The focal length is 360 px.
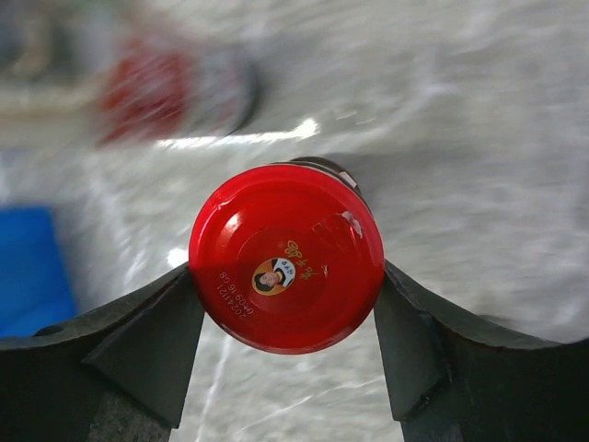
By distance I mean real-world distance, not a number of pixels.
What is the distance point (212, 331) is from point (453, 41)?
0.943ft

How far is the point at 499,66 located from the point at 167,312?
228 mm

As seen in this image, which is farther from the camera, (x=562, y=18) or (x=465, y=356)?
(x=562, y=18)

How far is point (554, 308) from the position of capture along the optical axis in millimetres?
243

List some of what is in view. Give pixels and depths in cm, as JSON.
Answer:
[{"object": "red-capped bottle", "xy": [286, 267], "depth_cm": 12.1}]

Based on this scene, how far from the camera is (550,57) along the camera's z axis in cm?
20.9

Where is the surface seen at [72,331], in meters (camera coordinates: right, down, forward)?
(-0.047, 0.023, 0.073)

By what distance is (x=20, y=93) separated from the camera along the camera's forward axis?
30.6 centimetres

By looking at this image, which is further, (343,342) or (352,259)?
(343,342)

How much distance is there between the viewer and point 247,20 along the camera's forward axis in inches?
9.66

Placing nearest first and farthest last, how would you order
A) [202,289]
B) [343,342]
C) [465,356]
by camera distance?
1. [465,356]
2. [202,289]
3. [343,342]

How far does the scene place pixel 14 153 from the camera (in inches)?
12.76

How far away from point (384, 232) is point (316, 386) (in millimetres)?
148

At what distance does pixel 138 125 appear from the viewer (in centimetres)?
28.6

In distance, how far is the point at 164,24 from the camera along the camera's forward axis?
0.853 ft

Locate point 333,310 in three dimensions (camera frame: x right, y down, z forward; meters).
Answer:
(0.011, 0.031, 0.122)

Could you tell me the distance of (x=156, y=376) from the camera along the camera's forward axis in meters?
0.093
